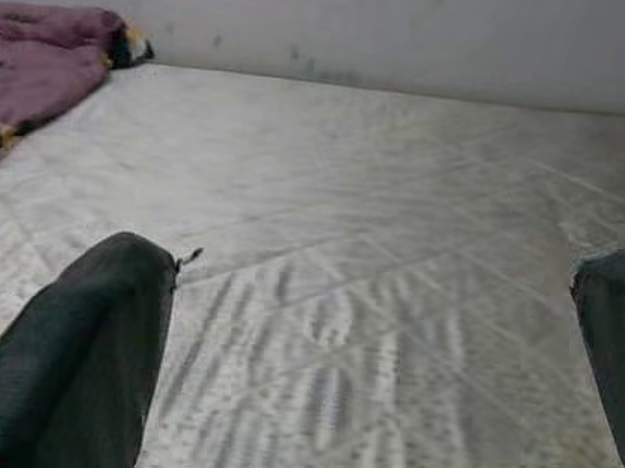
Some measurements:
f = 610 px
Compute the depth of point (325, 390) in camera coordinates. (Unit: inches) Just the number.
23.3
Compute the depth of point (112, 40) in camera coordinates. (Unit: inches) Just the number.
53.7
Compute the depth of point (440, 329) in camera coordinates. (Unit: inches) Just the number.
26.7
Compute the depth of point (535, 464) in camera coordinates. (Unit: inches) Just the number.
20.9
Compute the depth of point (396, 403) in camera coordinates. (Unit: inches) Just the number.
22.9
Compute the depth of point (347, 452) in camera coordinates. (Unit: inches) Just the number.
20.8
